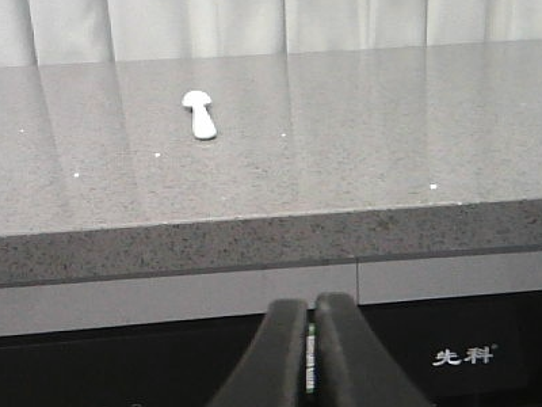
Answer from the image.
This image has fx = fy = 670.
1. What's the camera's distance to the surface at (522, 182)?
51.2 centimeters
2. What is the Euclidean distance between the surface at (232, 3) and the surface at (376, 141)?
51.4 centimeters
3. What is the distance between the surface at (361, 187) and the surface at (522, 182), measured point to point?
12.4 centimeters
4. Any idea how far the surface at (390, 170) is from the surface at (416, 227)?
7.7 centimeters
5. Along the viewing direction, how far away is the surface at (361, 187)?
52.1 centimeters
6. How far away does the surface at (232, 3) sit from the point where this was shot?
104.0 centimeters
7. For this photo, is the surface at (263, 353) or the surface at (376, 141) closer to the camera?
the surface at (263, 353)
